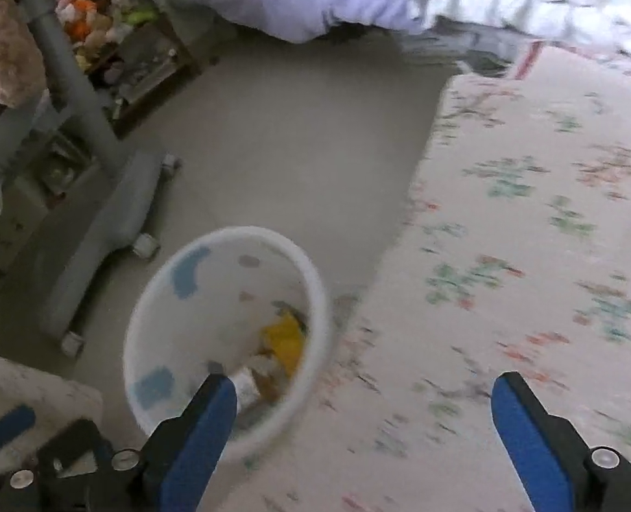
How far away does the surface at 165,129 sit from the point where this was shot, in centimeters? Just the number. 127.4
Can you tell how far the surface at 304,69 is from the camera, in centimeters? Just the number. 109.3
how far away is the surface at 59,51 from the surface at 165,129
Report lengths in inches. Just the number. 22.6
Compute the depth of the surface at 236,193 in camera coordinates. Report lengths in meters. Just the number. 0.882
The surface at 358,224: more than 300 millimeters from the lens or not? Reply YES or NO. YES
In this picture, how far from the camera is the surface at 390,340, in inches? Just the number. 8.5
